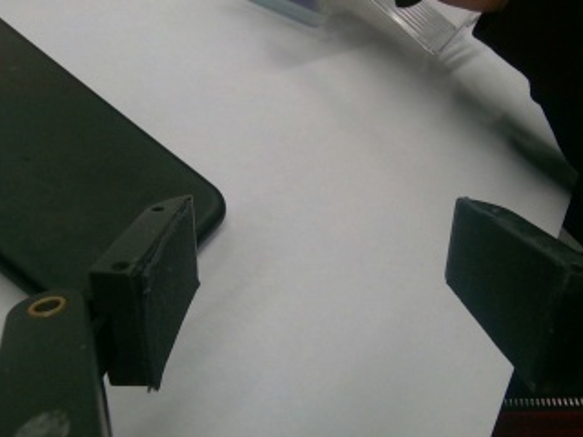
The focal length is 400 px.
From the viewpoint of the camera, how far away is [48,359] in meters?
0.053

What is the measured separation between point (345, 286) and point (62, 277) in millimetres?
118

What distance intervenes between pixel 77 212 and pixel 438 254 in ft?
0.607

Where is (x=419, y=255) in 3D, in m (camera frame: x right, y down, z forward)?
(0.071, 0.021, 0.221)

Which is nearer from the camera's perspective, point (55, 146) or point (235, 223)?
point (55, 146)

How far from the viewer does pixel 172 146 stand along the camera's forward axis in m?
0.186

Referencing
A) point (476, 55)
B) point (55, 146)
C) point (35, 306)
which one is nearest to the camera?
point (35, 306)

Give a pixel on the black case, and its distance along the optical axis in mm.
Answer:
(6, 155), 139 mm

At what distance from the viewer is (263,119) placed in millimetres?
223

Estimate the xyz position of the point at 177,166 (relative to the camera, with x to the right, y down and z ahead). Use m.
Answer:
(-0.049, -0.022, 0.168)

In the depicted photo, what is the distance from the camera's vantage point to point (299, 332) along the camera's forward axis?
0.165m

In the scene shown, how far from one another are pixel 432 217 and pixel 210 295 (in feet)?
0.493

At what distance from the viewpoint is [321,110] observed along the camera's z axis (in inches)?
9.90

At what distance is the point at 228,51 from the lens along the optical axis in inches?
9.49

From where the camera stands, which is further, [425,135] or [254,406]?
[425,135]

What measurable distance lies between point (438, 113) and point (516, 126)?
0.103 metres

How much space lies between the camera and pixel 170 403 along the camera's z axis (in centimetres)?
13.1

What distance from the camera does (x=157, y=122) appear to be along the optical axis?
0.189 meters
